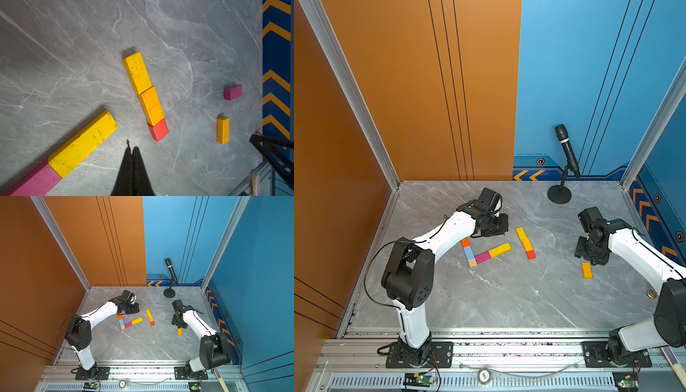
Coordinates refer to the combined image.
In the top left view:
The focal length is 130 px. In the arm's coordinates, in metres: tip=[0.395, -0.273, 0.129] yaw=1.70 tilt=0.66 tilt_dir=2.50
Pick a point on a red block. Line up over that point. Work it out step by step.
Red block: pixel (159, 129)
Going straight down, the gripper lands at: (100, 118)
Offset right in the picture ~ 0.106 m
Offset up in the picture ~ -0.032 m
Picture right, in the arm's axes = (cos(yaw), sin(yaw)) = (cos(1.70), sin(1.70)) = (-0.129, 0.992)
Picture up, in the arm's axes = (-sin(yaw), cos(yaw)) = (-0.992, -0.129)
Move = offset right * picture right + offset up * picture up = 0.106 * (-0.129, 0.992) + (-0.032) * (-0.992, -0.129) = (0.018, 0.109) m
Target = tip + move = (0.395, -0.273) + (0.018, 0.109) = (0.413, -0.164) m
Length of the move = sqrt(0.018**2 + 0.109**2) = 0.110 m
Lined up before the move (within 0.02 m)? 0.110 >= 0.02, so no
